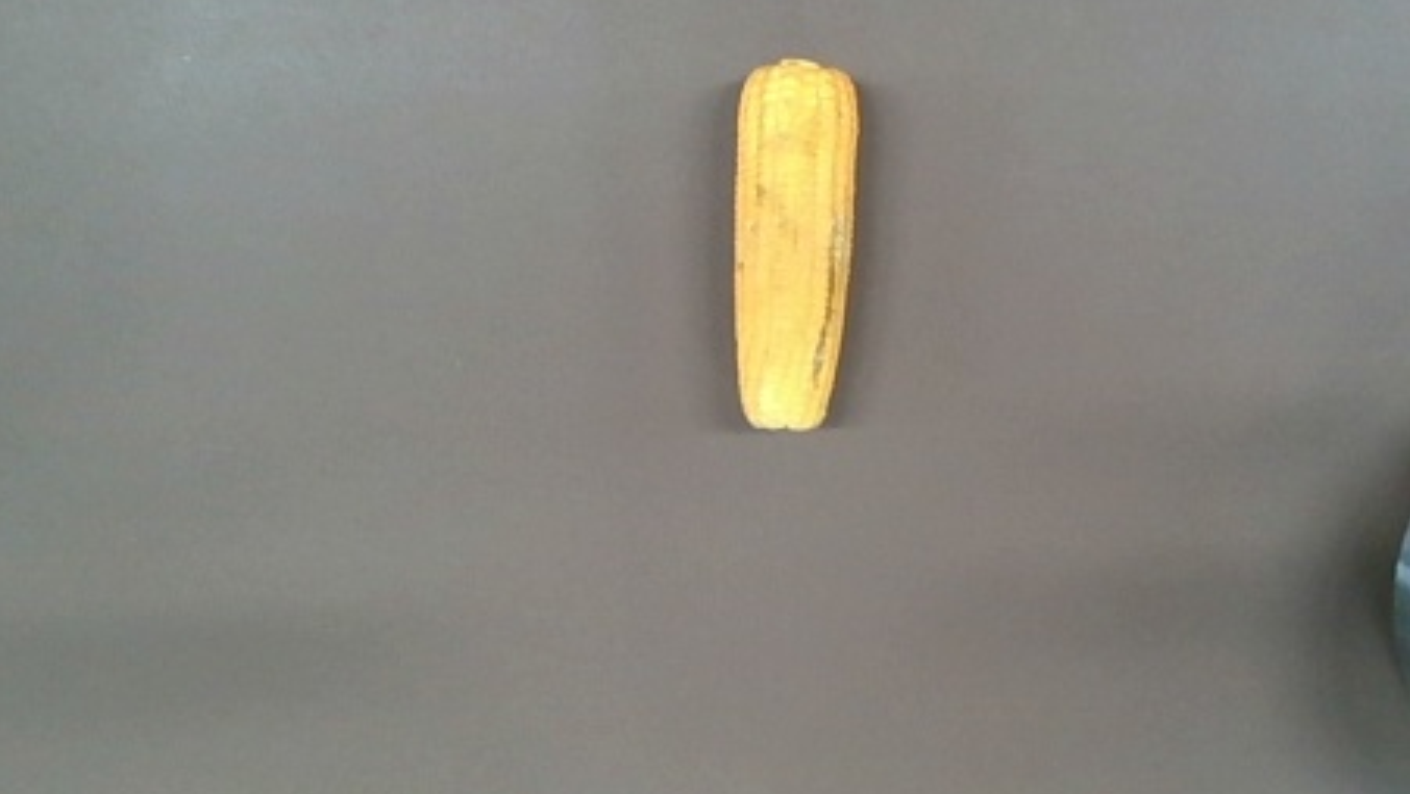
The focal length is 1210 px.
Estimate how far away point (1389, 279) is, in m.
0.551
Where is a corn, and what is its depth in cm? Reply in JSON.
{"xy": [795, 117], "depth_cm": 48.9}
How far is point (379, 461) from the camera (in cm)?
56.4
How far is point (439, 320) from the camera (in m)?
0.550
